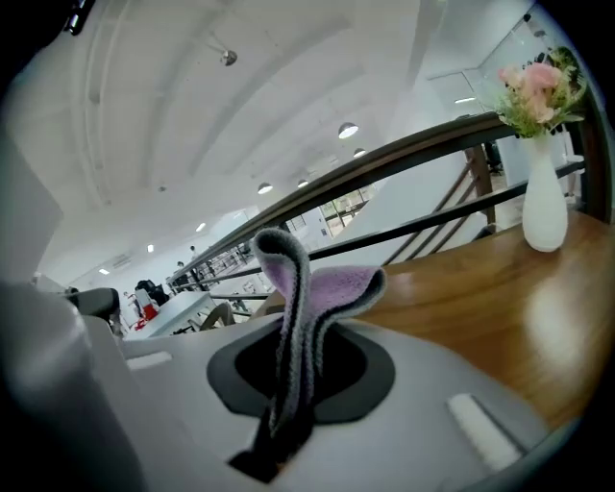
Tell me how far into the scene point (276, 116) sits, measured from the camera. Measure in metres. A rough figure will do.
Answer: 3.3 metres
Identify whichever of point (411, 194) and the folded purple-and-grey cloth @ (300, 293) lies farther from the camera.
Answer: point (411, 194)
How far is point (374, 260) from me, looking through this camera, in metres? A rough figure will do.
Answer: 1.9 metres
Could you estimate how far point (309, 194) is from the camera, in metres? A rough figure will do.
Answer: 0.5 metres
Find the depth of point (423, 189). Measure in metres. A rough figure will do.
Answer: 1.5 metres
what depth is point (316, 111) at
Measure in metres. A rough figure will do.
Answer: 3.5 metres
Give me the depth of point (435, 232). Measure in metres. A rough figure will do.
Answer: 1.5 metres
